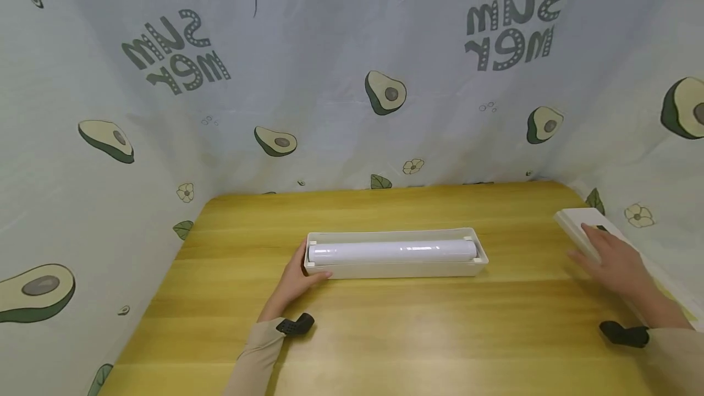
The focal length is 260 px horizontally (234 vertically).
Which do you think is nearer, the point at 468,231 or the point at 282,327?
the point at 282,327

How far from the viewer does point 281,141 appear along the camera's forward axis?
603 millimetres

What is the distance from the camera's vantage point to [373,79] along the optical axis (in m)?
0.504

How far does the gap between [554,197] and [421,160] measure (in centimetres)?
34.9

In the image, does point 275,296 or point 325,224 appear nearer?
point 275,296

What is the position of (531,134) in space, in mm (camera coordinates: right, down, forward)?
(429, -157, 577)

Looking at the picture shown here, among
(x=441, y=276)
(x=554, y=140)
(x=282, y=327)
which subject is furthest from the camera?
(x=554, y=140)

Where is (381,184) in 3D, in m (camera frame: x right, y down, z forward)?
(0.112, -0.039, 0.716)

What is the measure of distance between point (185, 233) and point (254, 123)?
1.132 feet

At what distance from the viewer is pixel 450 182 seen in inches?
27.65

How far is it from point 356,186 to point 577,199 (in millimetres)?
551

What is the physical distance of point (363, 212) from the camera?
2.079 feet

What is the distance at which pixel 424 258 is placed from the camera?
0.495 m

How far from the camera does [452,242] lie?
501 millimetres

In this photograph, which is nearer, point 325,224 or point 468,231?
point 468,231

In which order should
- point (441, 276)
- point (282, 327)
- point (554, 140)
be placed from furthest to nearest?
point (554, 140) > point (441, 276) > point (282, 327)

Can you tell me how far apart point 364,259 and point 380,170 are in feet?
0.942

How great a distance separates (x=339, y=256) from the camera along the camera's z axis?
0.505 meters

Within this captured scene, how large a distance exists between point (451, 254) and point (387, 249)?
4.78 inches

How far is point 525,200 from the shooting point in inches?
25.13

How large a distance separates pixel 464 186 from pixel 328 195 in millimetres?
369

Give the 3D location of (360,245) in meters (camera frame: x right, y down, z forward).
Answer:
(0.039, 0.106, 0.508)

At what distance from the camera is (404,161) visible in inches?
25.85
